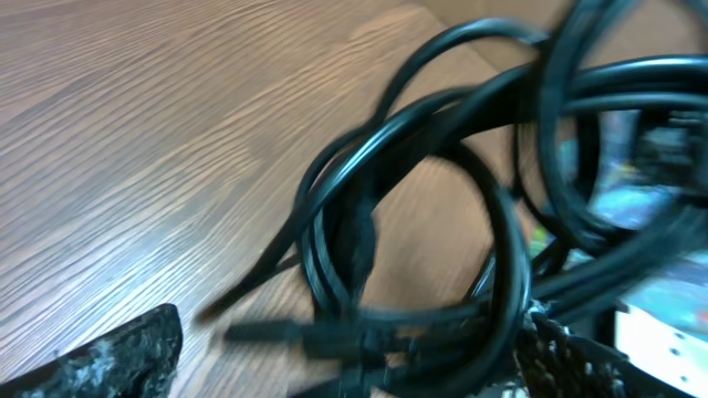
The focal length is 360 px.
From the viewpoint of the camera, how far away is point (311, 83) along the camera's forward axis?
504mm

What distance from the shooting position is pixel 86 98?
364mm

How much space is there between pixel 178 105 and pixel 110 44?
0.105 m

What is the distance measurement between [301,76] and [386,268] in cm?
28.7

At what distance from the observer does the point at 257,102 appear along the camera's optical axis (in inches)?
17.76

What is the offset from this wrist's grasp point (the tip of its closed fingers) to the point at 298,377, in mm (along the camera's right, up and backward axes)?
(-51, -130, -234)

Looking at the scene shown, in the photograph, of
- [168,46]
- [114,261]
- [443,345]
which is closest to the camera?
[443,345]

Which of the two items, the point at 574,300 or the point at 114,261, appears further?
the point at 114,261

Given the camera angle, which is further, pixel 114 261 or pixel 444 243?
pixel 444 243

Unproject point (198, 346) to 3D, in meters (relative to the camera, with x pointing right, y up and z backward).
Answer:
(-0.135, -0.127, -0.308)

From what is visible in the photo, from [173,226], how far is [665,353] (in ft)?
1.383

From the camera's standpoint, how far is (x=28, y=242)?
0.291 m

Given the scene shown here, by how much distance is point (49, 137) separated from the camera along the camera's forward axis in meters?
0.333

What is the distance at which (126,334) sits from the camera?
7.5cm

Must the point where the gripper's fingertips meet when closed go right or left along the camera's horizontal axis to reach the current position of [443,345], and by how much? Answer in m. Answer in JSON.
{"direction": "right", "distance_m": 0.026}

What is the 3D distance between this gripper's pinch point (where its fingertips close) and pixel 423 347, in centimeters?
2.3

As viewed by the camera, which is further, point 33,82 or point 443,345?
point 33,82

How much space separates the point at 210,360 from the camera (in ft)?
1.007

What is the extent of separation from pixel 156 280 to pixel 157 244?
3.3 cm

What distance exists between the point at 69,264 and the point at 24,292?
32mm

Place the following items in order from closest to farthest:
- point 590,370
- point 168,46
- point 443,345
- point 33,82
point 590,370 < point 443,345 < point 33,82 < point 168,46

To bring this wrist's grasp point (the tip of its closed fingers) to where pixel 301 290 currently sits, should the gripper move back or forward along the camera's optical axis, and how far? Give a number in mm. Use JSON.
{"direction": "forward", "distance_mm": 273}

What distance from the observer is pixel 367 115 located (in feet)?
1.711

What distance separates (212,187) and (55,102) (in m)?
0.169

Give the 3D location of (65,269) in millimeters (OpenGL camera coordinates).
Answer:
(-239, -57, -294)

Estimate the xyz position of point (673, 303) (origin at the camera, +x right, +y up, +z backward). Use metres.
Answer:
(0.777, -0.254, -0.870)

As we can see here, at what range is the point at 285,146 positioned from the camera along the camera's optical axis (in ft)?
1.441
